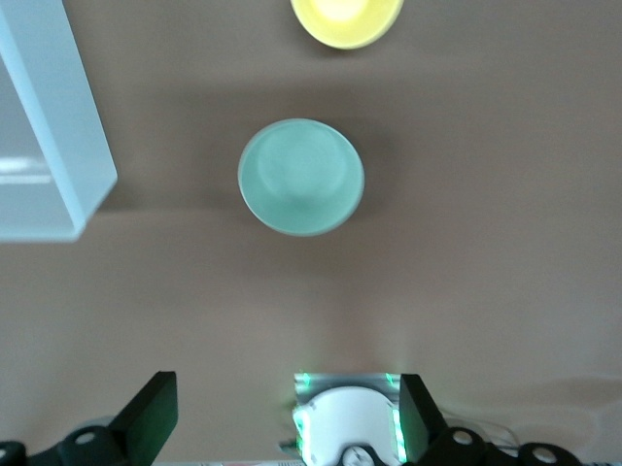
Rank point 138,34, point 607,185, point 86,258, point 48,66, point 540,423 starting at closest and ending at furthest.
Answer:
1. point 48,66
2. point 138,34
3. point 607,185
4. point 86,258
5. point 540,423

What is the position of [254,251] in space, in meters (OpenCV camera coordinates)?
(-0.074, 0.018, 0.464)

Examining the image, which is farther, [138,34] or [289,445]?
[289,445]

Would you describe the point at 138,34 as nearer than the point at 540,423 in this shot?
Yes

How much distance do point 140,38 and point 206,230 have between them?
0.206 meters

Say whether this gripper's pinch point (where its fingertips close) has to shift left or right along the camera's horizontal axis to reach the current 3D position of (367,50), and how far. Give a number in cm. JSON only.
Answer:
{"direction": "right", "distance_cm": 5.9}

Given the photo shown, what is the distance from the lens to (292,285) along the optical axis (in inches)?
19.44

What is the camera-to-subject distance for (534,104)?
37.0 cm

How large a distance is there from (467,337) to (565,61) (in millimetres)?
367

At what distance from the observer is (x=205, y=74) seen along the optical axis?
1.147 feet

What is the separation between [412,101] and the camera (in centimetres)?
36.8

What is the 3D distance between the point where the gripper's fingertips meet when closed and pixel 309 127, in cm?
26.9

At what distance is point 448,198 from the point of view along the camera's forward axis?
42.7 cm

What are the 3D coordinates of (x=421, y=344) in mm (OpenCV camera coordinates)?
(157, 157, 551)

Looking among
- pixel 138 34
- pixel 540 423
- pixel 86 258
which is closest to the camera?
pixel 138 34

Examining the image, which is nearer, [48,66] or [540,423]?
[48,66]

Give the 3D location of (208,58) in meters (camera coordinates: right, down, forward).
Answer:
(-0.096, -0.163, 0.342)

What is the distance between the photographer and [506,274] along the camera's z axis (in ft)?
1.613

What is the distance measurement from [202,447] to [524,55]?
78.2cm

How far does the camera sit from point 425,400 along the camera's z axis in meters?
0.125

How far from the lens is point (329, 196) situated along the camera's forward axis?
40.6 centimetres

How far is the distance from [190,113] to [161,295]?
0.828 feet

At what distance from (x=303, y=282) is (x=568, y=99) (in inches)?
13.79

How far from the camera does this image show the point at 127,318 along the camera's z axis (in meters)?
0.522

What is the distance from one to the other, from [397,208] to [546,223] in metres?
0.184

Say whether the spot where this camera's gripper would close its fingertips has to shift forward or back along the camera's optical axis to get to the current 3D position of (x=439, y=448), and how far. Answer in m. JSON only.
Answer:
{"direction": "back", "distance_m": 0.065}

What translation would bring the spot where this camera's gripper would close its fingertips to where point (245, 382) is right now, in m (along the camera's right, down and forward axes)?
(-0.098, 0.167, 0.430)
